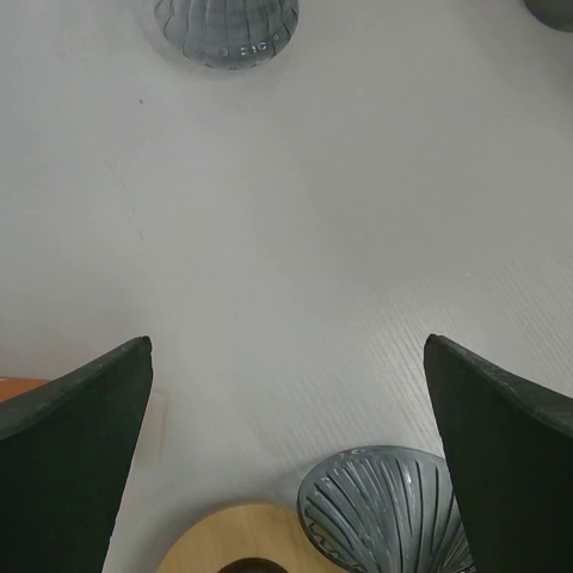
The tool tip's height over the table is 0.174 m.
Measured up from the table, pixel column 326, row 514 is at 0.017 m.
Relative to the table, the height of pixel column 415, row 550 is 0.017 m.
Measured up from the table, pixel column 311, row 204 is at 0.000 m.
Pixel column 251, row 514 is 0.023 m above the table.
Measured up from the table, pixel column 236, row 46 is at 0.026 m.
